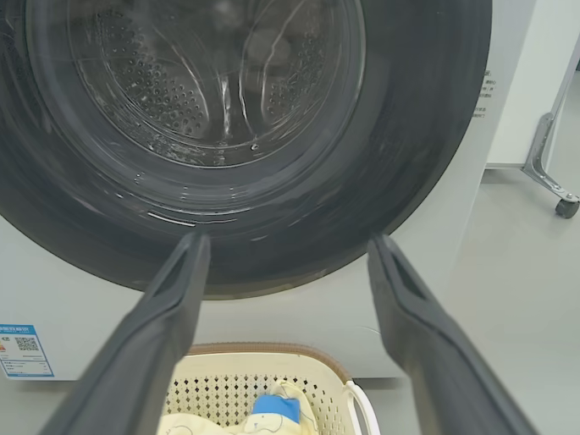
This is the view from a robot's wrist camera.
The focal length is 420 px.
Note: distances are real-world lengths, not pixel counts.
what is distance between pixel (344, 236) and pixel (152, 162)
~0.213 m.
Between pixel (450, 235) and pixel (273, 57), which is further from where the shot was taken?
Pixel (450, 235).
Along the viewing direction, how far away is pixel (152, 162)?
~0.438 m.
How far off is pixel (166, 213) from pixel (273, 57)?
~0.189 m.
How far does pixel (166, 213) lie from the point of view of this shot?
~0.427 m.
